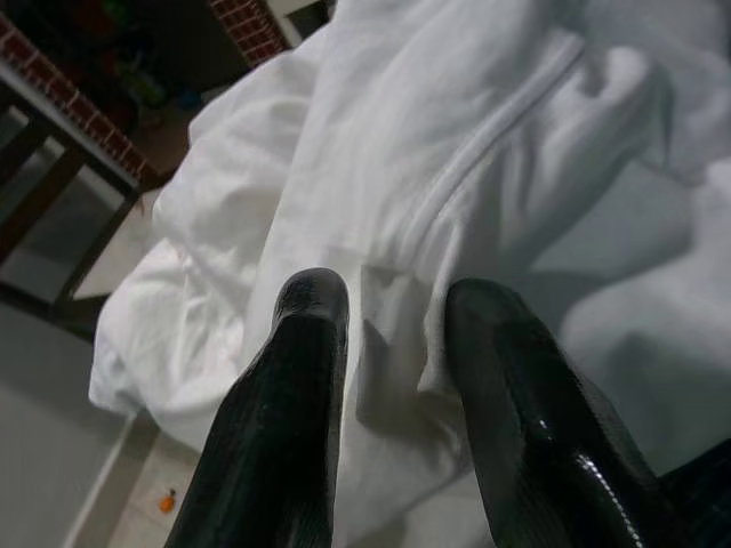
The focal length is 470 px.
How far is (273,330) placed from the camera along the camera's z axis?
0.076 m

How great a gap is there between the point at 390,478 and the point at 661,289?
0.083 meters

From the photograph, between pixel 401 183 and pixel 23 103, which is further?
pixel 23 103

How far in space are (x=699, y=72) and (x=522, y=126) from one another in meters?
0.087

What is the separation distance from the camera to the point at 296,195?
0.161m

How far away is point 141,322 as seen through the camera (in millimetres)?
313

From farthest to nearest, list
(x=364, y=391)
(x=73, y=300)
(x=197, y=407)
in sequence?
(x=73, y=300) → (x=197, y=407) → (x=364, y=391)

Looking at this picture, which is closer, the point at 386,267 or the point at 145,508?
the point at 386,267

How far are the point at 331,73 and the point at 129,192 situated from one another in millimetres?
1014

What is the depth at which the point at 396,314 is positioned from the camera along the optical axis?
0.346 feet

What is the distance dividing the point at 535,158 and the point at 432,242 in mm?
35

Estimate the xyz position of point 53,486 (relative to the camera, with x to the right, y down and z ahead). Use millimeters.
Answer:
(-635, 429, 935)

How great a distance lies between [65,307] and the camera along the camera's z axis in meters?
0.844

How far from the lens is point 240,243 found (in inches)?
8.59

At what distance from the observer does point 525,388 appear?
6.4cm

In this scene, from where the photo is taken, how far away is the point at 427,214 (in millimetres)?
106

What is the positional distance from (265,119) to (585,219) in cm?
14.6

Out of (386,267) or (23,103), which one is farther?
(23,103)

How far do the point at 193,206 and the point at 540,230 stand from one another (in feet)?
0.537

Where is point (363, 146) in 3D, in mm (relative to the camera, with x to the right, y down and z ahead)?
(-1, -36, 129)

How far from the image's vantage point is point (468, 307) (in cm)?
8.7

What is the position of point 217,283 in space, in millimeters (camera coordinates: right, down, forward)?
(-75, 5, 232)

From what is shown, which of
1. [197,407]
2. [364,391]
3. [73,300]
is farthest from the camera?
[73,300]
